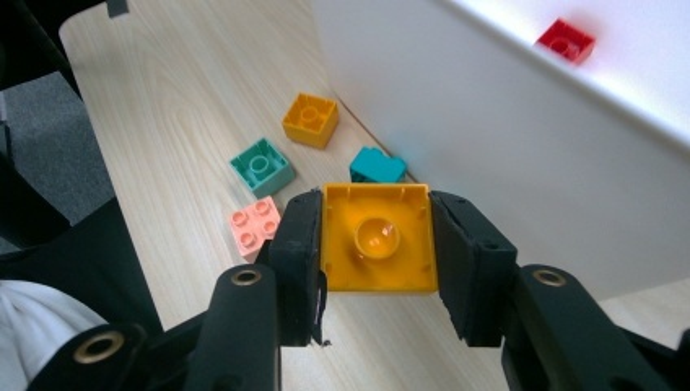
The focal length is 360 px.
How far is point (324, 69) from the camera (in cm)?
31.0
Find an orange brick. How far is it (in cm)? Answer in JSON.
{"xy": [375, 240], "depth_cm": 9.1}
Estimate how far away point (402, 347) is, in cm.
20.2
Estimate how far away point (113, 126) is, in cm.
30.2
